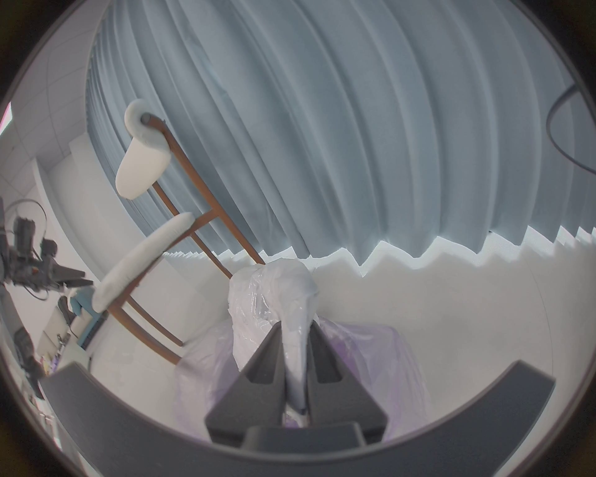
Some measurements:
Which would the camera see as farther away: the surface at x=367, y=242 or the surface at x=373, y=152?
Answer: The surface at x=367, y=242
Could you estimate how far the surface at x=357, y=187 is from the camera?
Answer: Approx. 42.9 centimeters
Tell me how far into the scene the surface at x=342, y=193 sits, measured from the camera.
Answer: Approx. 39.9 centimeters
